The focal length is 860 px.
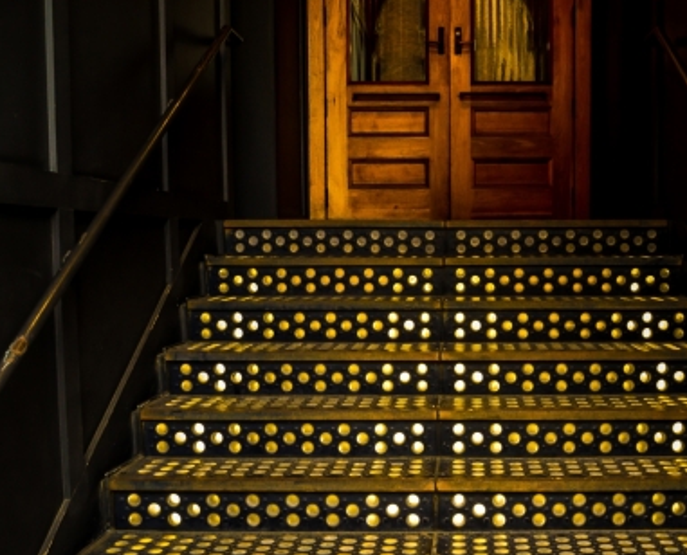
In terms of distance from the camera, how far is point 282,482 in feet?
8.67

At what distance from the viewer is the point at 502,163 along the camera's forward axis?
18.2 ft

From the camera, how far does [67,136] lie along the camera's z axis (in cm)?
264

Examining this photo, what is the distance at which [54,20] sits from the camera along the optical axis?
8.45ft

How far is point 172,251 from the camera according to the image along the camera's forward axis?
11.5 feet

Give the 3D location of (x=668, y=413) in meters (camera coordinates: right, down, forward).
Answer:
(1.09, 0.45, 2.77)

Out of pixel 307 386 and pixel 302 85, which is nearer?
pixel 307 386

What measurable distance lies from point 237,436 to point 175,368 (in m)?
0.46

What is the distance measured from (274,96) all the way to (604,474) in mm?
3449

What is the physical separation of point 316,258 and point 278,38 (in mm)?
2240

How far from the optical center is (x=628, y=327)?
130 inches

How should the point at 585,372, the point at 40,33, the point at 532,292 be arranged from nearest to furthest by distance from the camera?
the point at 40,33 → the point at 585,372 → the point at 532,292

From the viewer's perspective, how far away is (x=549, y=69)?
5480mm

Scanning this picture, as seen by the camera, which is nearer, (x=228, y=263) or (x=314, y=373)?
(x=314, y=373)

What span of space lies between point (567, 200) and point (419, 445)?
3060 millimetres

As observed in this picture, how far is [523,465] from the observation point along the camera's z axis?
271 cm

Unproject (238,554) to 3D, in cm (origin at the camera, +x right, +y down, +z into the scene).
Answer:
(-30, 80, 246)

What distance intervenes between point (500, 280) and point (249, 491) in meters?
1.52

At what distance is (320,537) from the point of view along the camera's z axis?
258 cm

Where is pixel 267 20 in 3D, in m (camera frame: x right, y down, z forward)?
(-0.44, -1.52, 5.23)

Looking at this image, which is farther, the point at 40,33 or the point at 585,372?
the point at 585,372

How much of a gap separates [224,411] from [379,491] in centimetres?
64

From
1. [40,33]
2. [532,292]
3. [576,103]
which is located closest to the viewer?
[40,33]
